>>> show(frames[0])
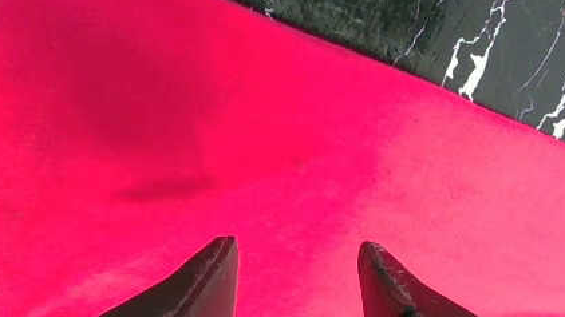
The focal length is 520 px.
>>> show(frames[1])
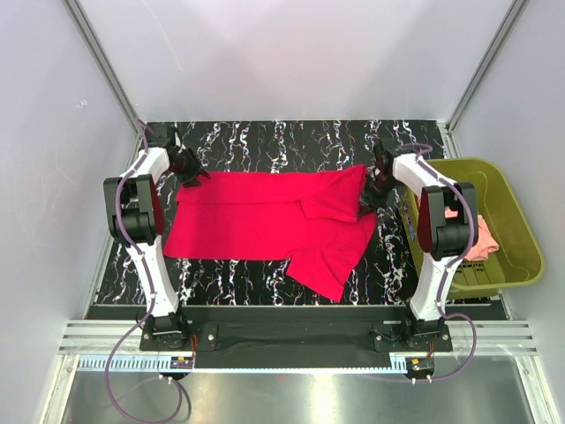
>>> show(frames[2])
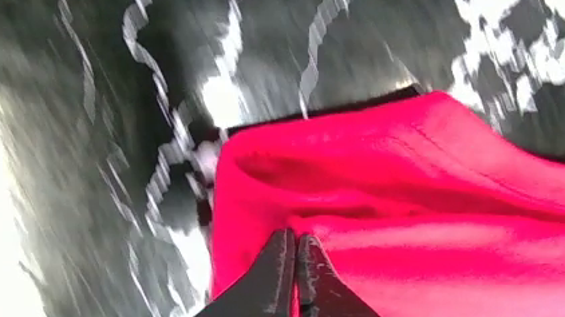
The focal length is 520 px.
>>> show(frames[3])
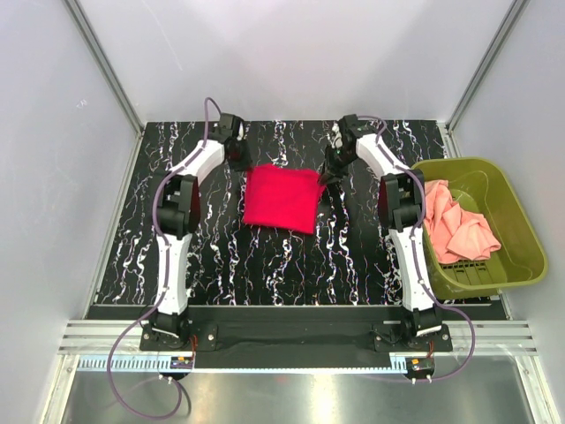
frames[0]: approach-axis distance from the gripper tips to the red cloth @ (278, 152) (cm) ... 3.0
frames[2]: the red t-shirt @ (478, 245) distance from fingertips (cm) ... 7.7
